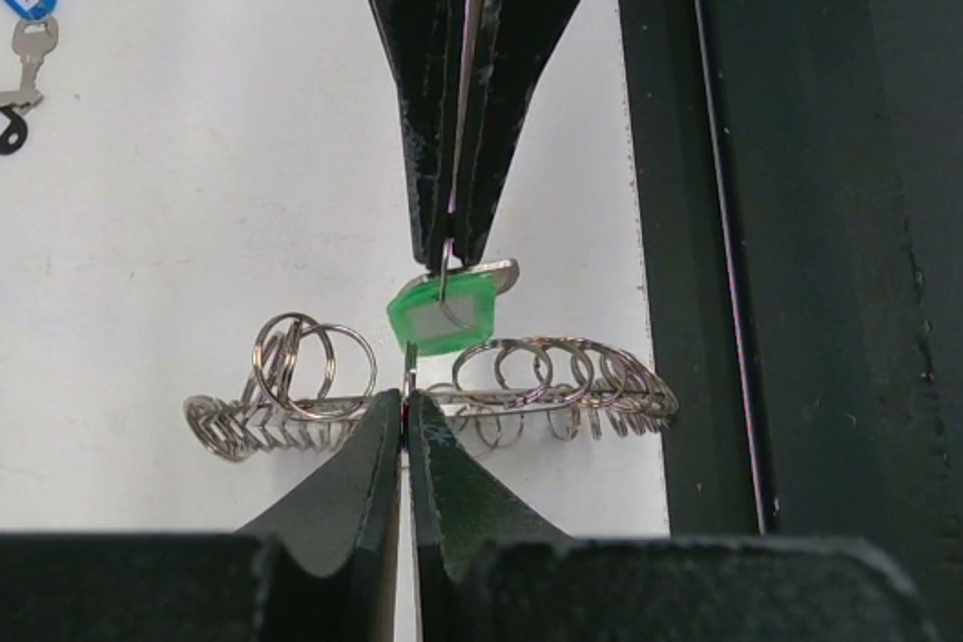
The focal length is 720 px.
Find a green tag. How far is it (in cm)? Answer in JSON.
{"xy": [447, 329], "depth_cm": 15.2}
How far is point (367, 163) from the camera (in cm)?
31.7
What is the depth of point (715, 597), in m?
0.032
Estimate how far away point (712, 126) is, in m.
0.300
